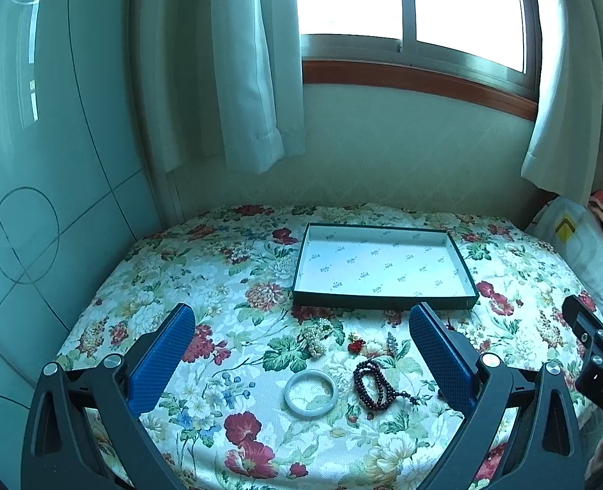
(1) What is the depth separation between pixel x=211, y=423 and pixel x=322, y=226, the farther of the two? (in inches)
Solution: Pixel x=322, y=226 sits 12.3 inches further back.
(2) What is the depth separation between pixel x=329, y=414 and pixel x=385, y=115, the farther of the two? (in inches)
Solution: Pixel x=385, y=115 sits 14.0 inches further back.
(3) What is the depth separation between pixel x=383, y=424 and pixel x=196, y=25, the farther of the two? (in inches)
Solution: Pixel x=196, y=25 sits 7.2 inches further back.
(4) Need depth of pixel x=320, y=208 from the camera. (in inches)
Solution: 28.9 inches or so.
